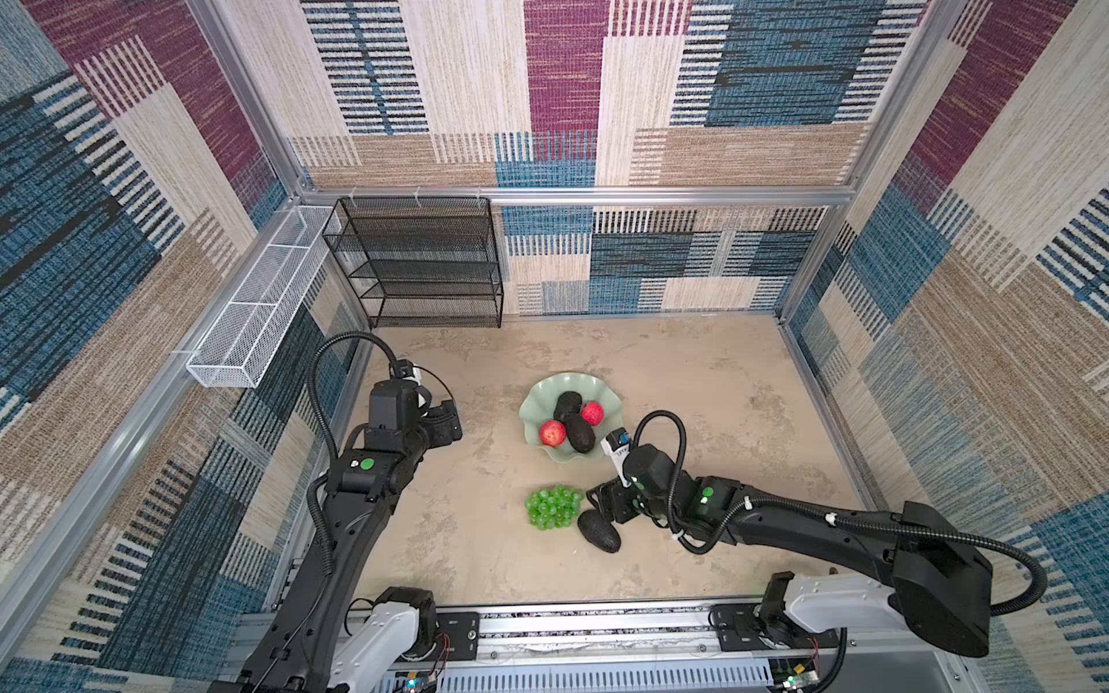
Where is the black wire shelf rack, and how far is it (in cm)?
(432, 260), 112.3 cm
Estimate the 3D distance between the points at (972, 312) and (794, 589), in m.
0.52
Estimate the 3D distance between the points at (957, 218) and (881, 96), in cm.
29.8
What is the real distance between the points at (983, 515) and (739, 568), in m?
0.39
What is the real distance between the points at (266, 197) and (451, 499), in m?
0.71
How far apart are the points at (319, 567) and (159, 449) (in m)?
0.39
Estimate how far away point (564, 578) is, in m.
0.81
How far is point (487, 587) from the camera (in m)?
0.80
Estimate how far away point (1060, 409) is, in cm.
58.0
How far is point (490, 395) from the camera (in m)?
1.07
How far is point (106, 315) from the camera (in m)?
0.55
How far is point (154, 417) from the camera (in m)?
0.59
